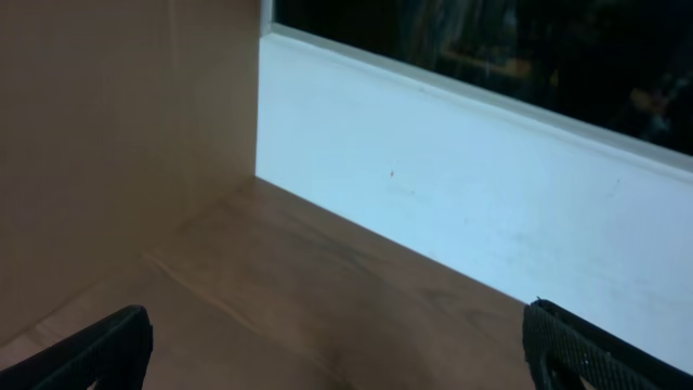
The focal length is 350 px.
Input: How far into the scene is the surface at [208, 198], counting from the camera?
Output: about 80.8 centimetres
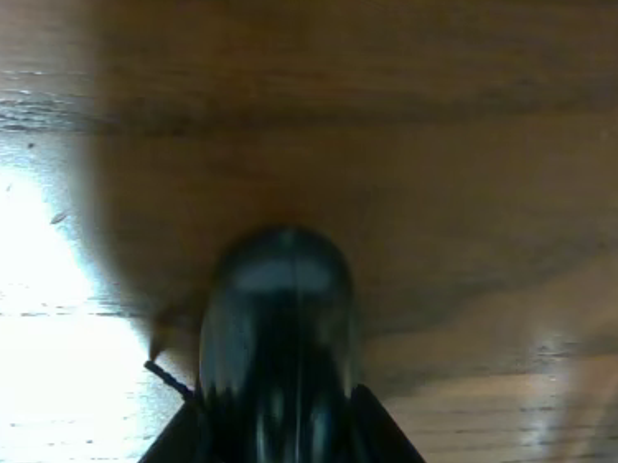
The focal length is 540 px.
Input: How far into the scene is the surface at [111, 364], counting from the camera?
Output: about 8.9 centimetres
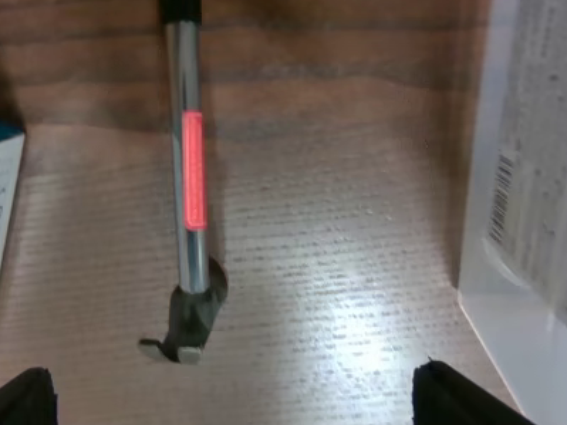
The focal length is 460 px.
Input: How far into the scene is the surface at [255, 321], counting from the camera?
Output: about 18.9 centimetres
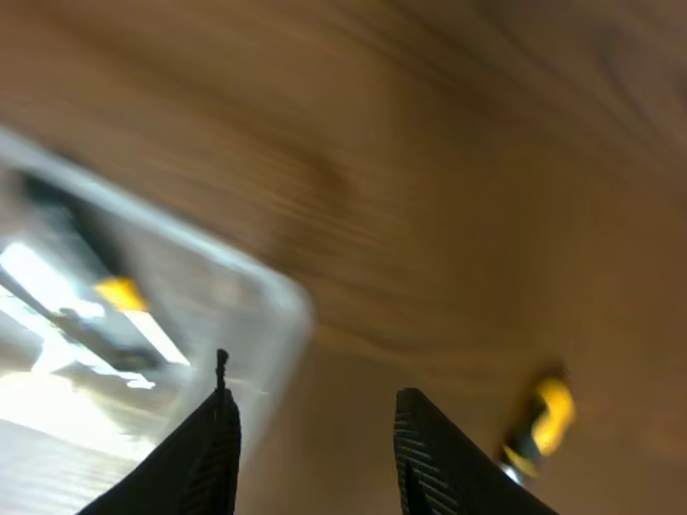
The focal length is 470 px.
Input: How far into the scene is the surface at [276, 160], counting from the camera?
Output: about 29.4 centimetres
